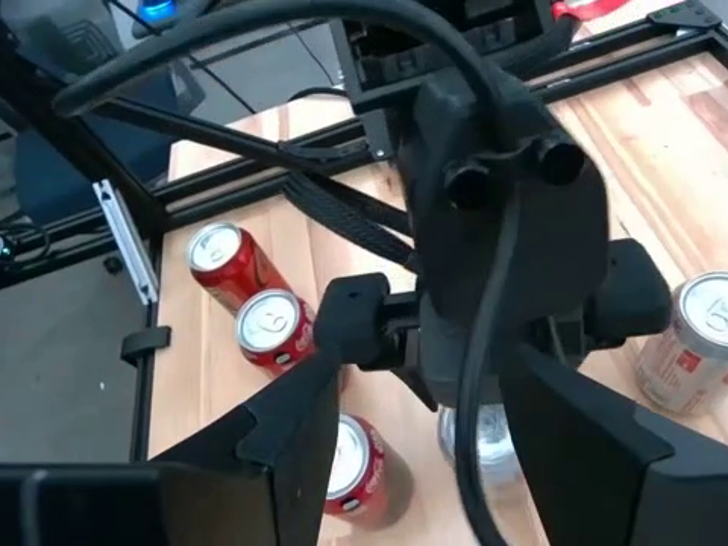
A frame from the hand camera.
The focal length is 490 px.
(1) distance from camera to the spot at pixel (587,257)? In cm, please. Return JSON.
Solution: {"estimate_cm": 15.5}
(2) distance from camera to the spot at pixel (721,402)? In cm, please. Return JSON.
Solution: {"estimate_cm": 37.6}
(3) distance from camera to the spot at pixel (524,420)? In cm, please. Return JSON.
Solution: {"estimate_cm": 9.2}
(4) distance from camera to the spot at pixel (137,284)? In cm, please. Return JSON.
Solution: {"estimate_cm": 59.7}
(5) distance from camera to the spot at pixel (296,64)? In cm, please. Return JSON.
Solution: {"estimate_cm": 231.8}
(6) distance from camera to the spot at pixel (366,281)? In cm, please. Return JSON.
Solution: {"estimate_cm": 30.0}
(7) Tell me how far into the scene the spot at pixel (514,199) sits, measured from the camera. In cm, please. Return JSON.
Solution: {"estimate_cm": 14.1}
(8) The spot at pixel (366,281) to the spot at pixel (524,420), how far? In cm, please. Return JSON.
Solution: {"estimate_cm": 21.1}
